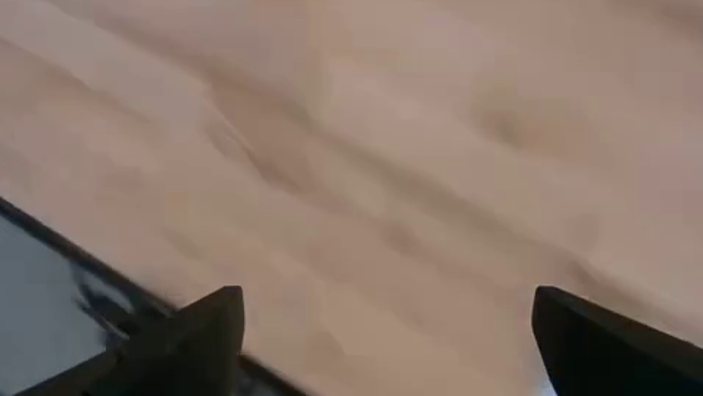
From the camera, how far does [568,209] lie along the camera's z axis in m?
0.275

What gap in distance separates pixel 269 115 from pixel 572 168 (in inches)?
7.65

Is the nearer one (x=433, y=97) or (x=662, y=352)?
(x=662, y=352)

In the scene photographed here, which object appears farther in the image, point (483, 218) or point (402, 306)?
point (402, 306)

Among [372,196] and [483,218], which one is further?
[372,196]

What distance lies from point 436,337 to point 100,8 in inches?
13.55

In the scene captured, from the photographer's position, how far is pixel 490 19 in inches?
10.52

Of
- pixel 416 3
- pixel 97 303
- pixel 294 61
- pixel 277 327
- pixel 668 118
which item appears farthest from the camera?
pixel 97 303

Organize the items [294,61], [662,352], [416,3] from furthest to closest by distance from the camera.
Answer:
[294,61]
[416,3]
[662,352]

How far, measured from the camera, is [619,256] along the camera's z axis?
270mm

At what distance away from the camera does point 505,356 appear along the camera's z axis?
310mm

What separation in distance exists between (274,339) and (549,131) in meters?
0.253

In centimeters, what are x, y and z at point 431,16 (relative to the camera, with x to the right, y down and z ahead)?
(4.6, -10.3, 27.8)

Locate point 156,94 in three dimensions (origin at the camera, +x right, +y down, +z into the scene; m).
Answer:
(-0.146, -0.077, 0.362)

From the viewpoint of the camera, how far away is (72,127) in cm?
40.2

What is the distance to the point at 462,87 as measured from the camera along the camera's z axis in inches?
11.05

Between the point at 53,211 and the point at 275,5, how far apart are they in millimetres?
291

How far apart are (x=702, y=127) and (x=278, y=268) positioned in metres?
0.275

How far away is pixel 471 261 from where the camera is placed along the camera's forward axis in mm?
303

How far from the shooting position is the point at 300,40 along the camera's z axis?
310mm

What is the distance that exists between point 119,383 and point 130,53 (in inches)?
13.96

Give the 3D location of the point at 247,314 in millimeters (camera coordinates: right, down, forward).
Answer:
(-83, 94, 381)

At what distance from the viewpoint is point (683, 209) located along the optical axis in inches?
9.98
